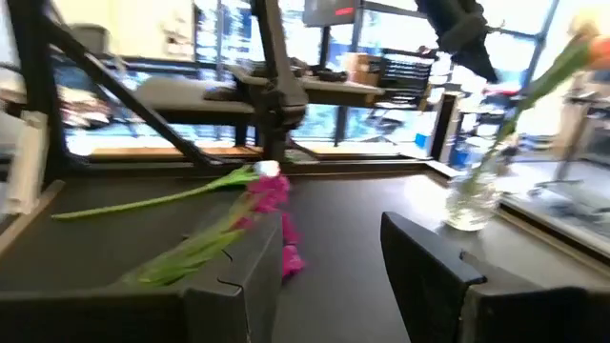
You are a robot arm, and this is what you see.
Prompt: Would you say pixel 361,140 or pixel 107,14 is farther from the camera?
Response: Pixel 361,140

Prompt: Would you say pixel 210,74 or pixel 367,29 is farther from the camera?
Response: Pixel 367,29

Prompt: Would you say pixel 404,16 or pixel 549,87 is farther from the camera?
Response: Pixel 404,16

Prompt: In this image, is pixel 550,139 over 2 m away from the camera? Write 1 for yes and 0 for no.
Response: 1

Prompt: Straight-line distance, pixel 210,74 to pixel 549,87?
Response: ~2.90 m

